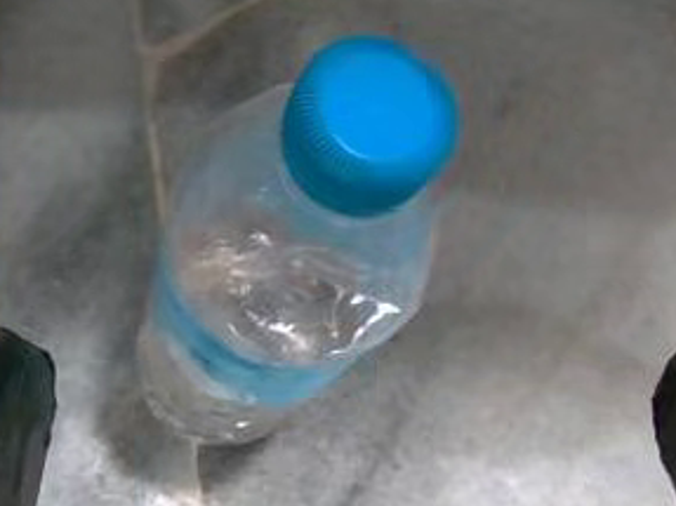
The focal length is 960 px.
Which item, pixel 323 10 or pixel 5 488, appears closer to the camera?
pixel 5 488

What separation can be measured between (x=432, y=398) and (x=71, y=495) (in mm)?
163

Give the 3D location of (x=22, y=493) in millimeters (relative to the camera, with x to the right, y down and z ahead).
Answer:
(-31, 24, 89)

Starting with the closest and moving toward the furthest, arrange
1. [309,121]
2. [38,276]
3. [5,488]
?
[5,488], [309,121], [38,276]

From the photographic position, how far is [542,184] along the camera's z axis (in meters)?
0.471

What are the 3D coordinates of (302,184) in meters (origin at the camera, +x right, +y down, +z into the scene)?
(-0.006, -0.012, 0.169)

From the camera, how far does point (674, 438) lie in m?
0.099

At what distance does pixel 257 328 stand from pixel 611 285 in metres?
0.295

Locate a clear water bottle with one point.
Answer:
(279, 262)

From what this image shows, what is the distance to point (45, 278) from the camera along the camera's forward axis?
1.259 feet

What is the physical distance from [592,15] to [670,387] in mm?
441

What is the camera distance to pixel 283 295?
0.674 feet

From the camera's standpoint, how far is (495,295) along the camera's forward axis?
0.448 m

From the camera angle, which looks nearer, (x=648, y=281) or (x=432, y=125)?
(x=432, y=125)

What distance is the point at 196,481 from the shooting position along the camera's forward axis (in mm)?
386

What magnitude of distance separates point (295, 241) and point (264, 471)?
0.226 meters

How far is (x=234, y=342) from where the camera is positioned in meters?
0.219

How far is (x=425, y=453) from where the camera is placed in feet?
1.372
